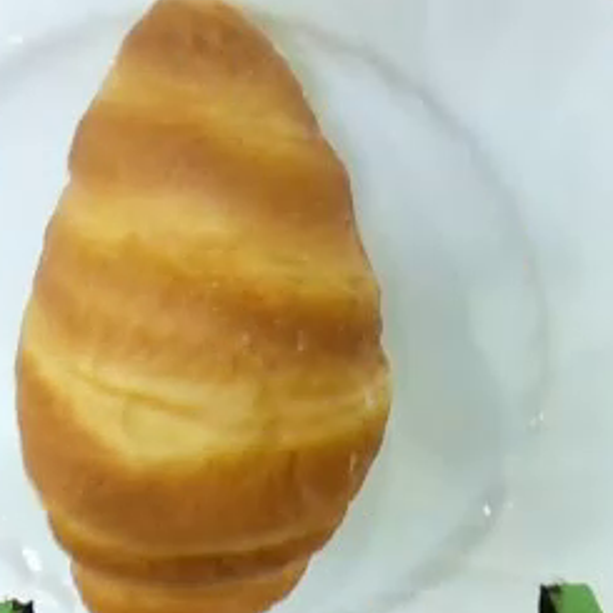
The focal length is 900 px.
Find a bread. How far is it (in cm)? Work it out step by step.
Pixel: (201, 364)
Opposite edges: (21, 341), (379, 341)
Size in pixels = 379 - 21 = 358 px
True size: about 6.2 cm
Depth = focal length * true size / size in pixels = 900 * 6.2 / 358 = 15.6 cm
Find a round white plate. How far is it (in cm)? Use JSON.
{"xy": [546, 218], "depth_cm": 16.0}
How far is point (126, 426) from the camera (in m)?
0.15
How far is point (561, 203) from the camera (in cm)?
15.7
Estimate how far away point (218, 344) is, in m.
0.14
